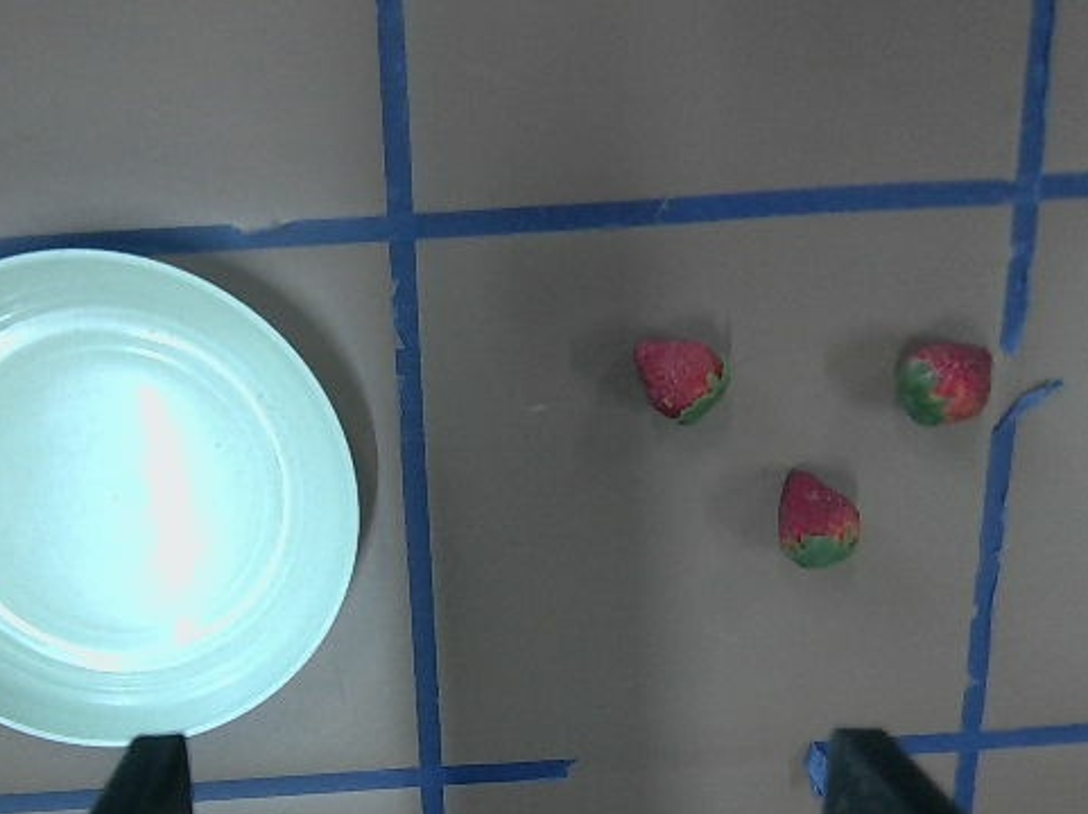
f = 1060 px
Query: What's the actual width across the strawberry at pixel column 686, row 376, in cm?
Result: 3 centimetres wide.
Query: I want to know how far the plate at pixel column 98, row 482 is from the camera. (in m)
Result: 0.42 metres from the camera.
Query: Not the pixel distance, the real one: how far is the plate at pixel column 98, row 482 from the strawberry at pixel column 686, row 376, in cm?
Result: It's about 23 centimetres.
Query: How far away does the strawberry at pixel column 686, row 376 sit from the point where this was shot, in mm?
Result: Approximately 393 millimetres.
